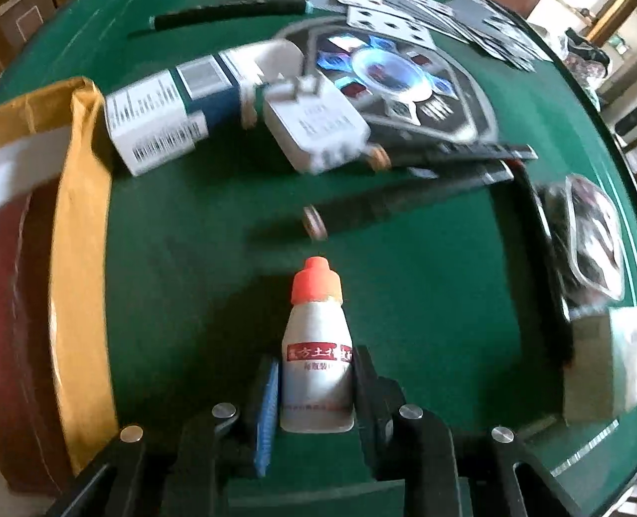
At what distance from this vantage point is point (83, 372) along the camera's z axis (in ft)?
0.285

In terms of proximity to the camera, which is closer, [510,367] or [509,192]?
[510,367]

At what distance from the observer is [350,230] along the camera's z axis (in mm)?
153

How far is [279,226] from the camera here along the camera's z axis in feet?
0.484

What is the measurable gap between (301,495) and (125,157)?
0.607 feet

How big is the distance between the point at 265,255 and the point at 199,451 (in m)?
0.095

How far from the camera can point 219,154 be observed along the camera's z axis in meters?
0.155

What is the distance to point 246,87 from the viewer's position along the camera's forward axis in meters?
0.136

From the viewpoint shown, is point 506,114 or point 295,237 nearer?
point 295,237

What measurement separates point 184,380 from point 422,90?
0.804 ft

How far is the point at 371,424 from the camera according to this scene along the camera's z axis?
0.241 ft

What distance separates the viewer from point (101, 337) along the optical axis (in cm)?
11.0

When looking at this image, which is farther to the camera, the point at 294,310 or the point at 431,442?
the point at 294,310

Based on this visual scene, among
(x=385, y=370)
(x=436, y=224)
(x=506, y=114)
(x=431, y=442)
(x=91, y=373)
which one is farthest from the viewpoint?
(x=506, y=114)

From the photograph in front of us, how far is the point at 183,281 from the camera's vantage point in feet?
0.431

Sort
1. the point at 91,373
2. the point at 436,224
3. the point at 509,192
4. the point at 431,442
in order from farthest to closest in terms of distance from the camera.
the point at 509,192
the point at 436,224
the point at 91,373
the point at 431,442

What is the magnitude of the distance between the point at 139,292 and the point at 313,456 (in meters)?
0.109

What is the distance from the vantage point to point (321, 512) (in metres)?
0.107

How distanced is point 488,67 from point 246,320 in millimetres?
340

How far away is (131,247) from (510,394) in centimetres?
22.0

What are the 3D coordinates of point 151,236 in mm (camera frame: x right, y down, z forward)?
(-81, -12, 135)

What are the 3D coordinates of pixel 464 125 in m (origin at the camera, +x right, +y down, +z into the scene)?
(0.110, -0.103, 0.199)

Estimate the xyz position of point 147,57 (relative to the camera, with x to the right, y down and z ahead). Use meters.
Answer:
(-0.133, -0.163, 0.178)
